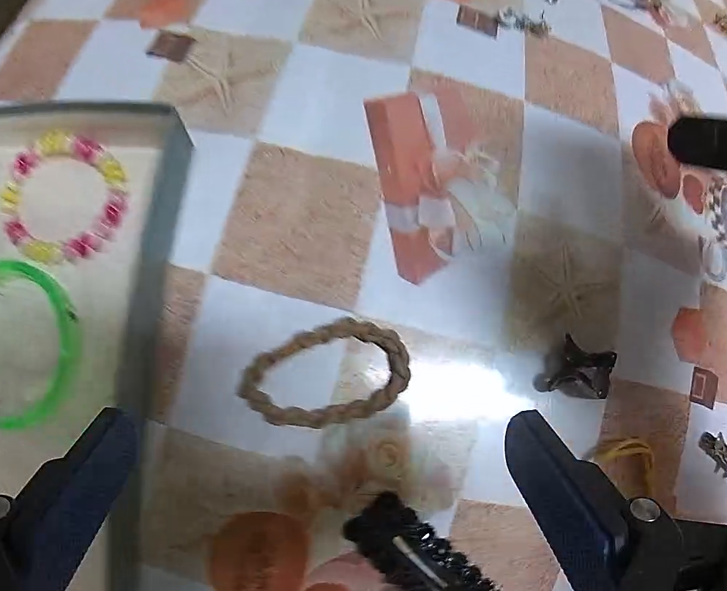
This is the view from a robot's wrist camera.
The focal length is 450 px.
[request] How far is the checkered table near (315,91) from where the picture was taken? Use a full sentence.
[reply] The checkered table near (315,91) sits 20.7cm from the camera.
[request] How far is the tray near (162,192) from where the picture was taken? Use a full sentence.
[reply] The tray near (162,192) sits 16.1cm from the camera.
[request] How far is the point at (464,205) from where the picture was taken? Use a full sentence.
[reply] The point at (464,205) sits 20.3cm from the camera.
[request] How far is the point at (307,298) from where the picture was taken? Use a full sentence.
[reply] The point at (307,298) sits 18.7cm from the camera.
